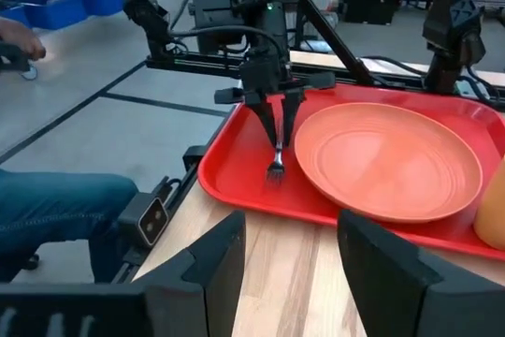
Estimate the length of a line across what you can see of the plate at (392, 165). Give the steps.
Real size ~ 23.9 cm
Edge pixels: (298, 129), (476, 196)
Apparent size = sqrt((476 - 298)**2 + (196 - 129)**2) = 190 px
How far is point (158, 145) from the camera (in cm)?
182.0
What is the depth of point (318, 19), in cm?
48.5
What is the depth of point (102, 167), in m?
1.679
